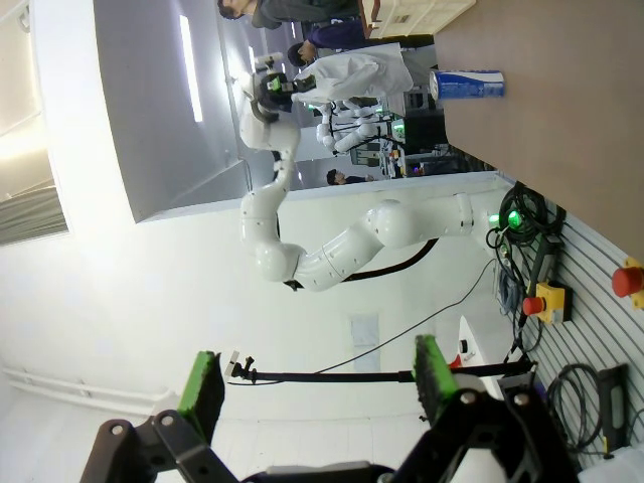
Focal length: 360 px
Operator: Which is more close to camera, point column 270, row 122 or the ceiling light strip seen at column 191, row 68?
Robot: Point column 270, row 122.
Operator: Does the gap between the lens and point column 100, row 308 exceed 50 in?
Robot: Yes.
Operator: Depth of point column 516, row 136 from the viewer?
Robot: Approximately 0.548 m.
